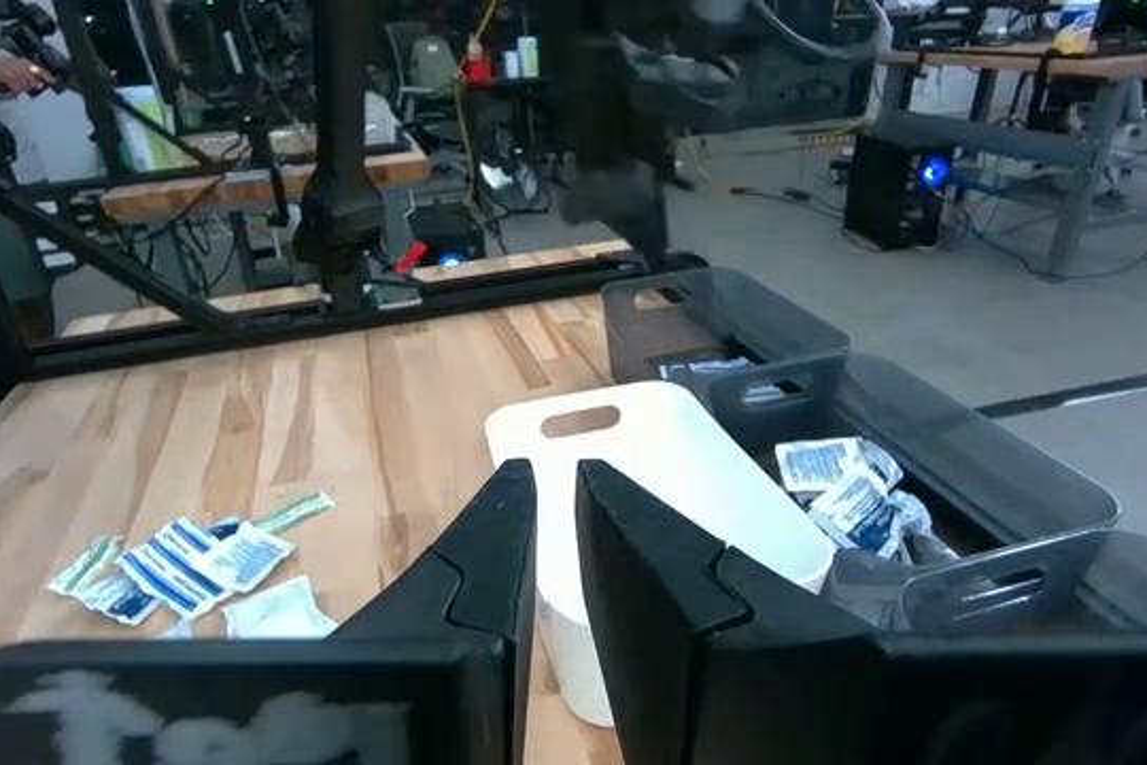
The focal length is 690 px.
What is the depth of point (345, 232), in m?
0.729
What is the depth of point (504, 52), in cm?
383.7
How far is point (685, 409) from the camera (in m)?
0.453
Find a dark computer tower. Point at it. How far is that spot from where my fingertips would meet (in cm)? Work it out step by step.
Where the fingertips would meet: pixel (572, 499), depth: about 10.9 cm
Dark computer tower: pixel (901, 171), depth: about 293.7 cm
Forward = object depth - fingertip depth = 293.7 - 10.9 = 282.8 cm
Right of the fingertips: about 169.4 cm
Down from the fingertips: about -92.4 cm
Total distance = sqrt(forward^2 + right^2 + down^2) = sqrt(282.8^2 + 169.4^2 + (-92.4)^2) = 342.4 cm
